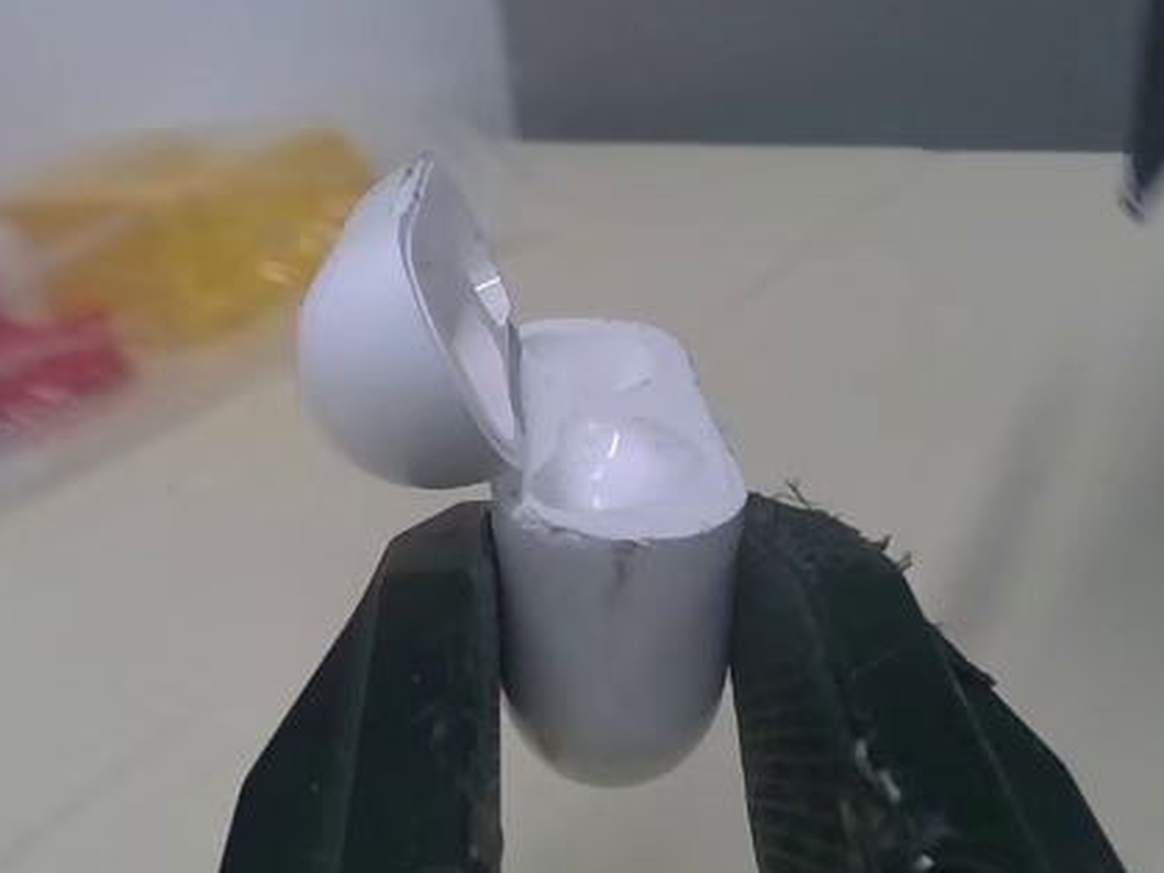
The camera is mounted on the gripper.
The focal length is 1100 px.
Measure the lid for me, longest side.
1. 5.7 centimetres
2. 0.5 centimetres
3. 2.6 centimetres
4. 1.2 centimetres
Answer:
3. 2.6 centimetres
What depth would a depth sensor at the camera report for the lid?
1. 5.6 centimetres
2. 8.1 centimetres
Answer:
2. 8.1 centimetres
